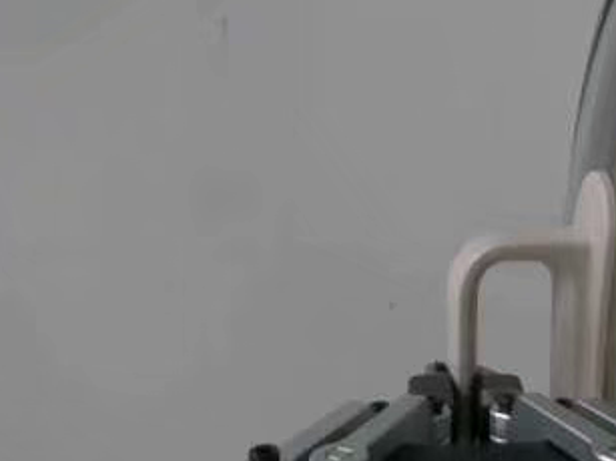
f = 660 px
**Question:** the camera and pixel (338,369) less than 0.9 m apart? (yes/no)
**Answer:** Yes

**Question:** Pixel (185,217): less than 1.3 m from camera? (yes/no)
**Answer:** Yes

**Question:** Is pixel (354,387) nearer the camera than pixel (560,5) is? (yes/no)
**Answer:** No

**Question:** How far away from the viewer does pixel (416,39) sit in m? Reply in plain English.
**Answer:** Pixel (416,39) sits about 0.52 m away.

